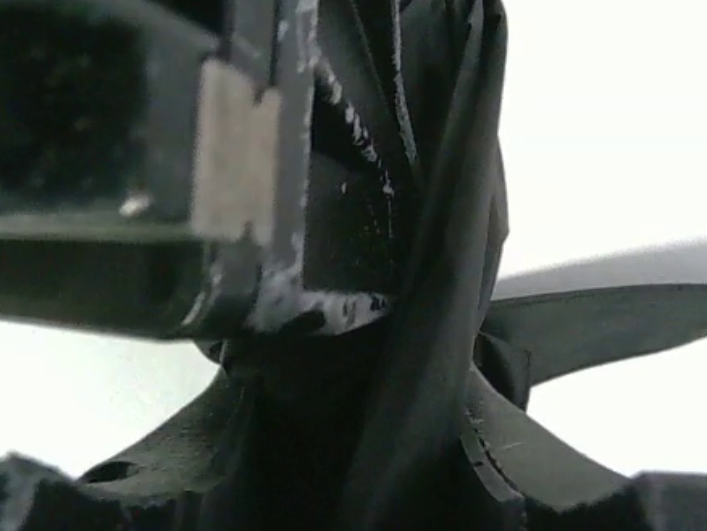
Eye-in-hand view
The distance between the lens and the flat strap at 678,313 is 201 millimeters.
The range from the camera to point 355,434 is 107 millimeters.
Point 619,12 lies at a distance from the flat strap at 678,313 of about 95 millimeters.
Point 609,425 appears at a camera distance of 204 millimeters.
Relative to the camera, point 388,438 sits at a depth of 96 millimeters.
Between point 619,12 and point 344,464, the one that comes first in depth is point 344,464.
